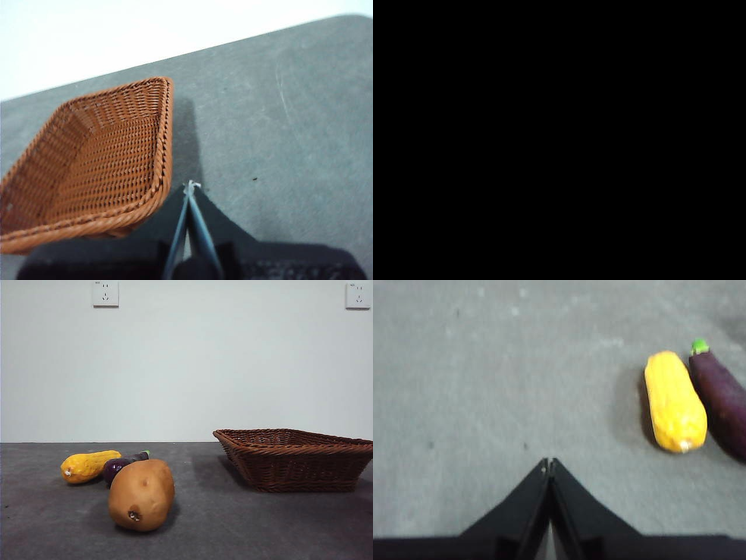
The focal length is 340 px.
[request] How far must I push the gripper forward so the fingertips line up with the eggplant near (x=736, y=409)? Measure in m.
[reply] 0.144 m.
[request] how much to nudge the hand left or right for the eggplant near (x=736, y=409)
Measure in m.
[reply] Right 0.151 m.
